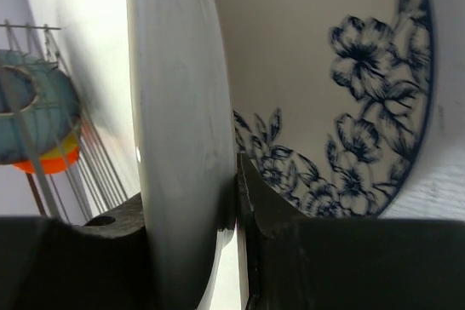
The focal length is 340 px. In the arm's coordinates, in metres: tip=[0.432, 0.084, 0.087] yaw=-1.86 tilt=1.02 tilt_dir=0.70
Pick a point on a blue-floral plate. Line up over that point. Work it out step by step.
Blue-floral plate: pixel (332, 68)
Spot straight below the gripper: (302, 129)
Gap right in the image ≈ 0.015 m
Gap up in the image ≈ 0.037 m
Image right, in the arm's axes = (cos(yaw), sin(yaw)) = (cos(-1.86), sin(-1.86)) = (-0.285, -0.958)
Image up, in the arm's axes = (-sin(yaw), cos(yaw)) = (0.958, -0.285)
Move = gap right × image right + gap up × image up = 0.015 × (-0.285, -0.958) + 0.037 × (0.958, -0.285) = (0.031, -0.025) m
Goal = tip + move = (0.432, 0.084) + (0.031, -0.025) = (0.463, 0.059) m
Distance to move = √(0.031² + (-0.025)²) = 0.040 m
Already lined up (within 0.02 m)? 0.040 ≥ 0.02, so no
